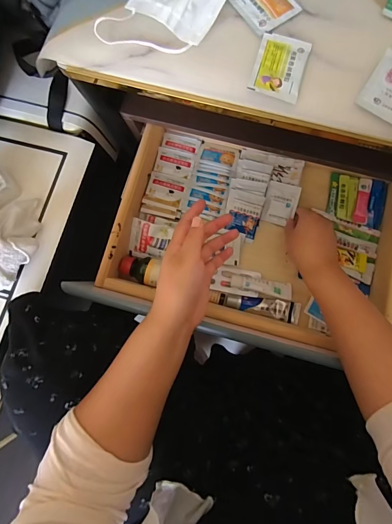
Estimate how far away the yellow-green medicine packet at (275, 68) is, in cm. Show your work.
Opposite edges: (289, 37), (271, 96)
Physical size: about 6.1 cm
Size in pixels = sqrt((289 - 271)^2 + (96 - 37)^2) = 62 px
Focal length: about 330 px
Depth = focal length * physical size / size in pixels = 330 * 6.1 / 62 = 32.5 cm
